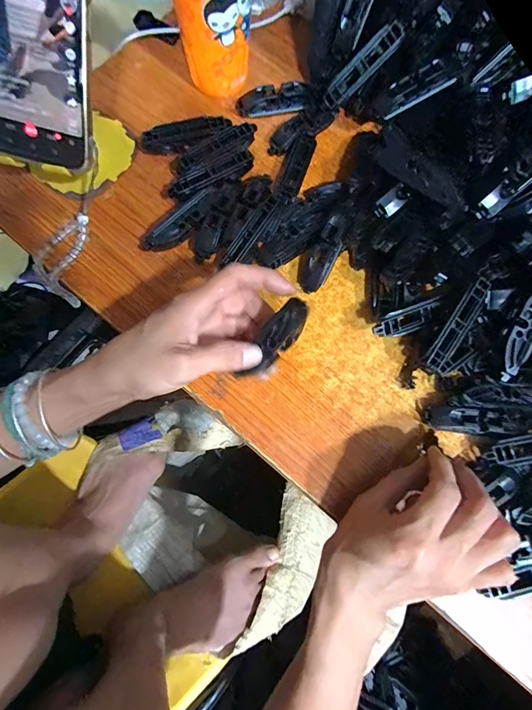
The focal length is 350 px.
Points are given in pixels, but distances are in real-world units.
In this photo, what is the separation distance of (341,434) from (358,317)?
100mm

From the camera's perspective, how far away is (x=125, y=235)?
31.1 cm

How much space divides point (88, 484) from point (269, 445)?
28.6 centimetres

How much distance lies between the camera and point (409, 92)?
297 mm

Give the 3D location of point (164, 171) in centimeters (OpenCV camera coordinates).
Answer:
(-9.6, -17.4, 33.2)

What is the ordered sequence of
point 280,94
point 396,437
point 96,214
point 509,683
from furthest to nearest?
point 509,683, point 280,94, point 96,214, point 396,437

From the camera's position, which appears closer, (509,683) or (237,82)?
(237,82)

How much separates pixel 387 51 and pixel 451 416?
0.309 m

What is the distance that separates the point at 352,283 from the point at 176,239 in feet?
0.519

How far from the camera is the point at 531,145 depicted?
27.2 centimetres

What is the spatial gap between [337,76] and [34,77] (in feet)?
0.794

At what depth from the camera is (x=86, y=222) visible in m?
0.295

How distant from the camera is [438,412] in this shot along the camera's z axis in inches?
10.64

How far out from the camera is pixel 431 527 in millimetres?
200

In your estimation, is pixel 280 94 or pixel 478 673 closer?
pixel 280 94

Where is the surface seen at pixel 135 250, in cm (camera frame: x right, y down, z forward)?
(-11.4, -9.1, 30.6)

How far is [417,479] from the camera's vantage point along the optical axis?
9.37 inches

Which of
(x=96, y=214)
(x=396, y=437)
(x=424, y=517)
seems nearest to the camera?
(x=424, y=517)

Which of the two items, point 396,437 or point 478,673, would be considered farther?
point 478,673

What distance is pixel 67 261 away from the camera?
0.974 feet

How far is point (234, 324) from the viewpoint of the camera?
0.263 meters

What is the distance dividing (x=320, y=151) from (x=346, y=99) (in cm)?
4.6

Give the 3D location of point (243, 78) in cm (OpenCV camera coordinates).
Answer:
(-2.2, -27.1, 34.4)
